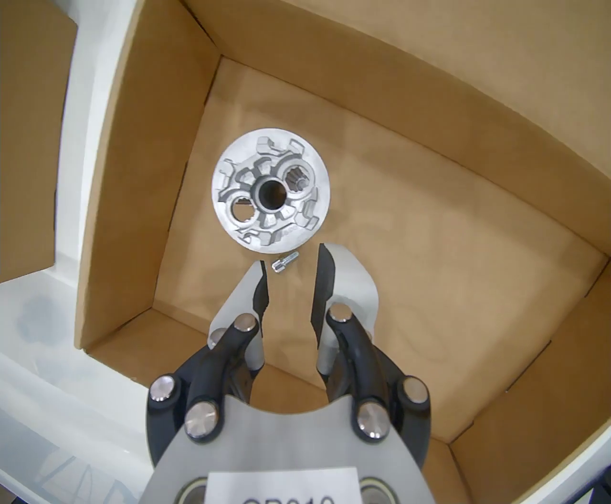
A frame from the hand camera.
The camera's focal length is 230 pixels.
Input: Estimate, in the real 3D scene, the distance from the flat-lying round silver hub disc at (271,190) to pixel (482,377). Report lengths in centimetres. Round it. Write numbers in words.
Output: Twenty-two centimetres.
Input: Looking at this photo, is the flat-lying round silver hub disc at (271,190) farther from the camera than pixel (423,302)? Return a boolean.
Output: False
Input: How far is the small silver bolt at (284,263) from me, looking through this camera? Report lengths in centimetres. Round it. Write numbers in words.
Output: Seventeen centimetres.
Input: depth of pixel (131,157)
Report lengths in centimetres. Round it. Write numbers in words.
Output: Twelve centimetres.
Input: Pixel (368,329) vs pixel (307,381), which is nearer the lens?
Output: Pixel (368,329).
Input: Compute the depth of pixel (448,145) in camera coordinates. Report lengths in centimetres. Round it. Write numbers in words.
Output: Thirteen centimetres.
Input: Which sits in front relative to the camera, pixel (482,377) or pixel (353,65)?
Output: Pixel (353,65).
